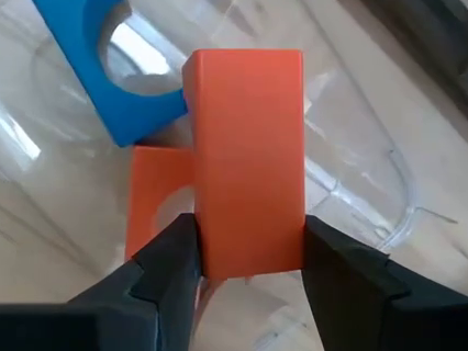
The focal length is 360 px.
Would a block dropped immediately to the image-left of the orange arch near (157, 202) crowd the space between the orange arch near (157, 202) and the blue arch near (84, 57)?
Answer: Yes.
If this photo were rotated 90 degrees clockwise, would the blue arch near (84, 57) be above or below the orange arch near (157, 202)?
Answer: Above.
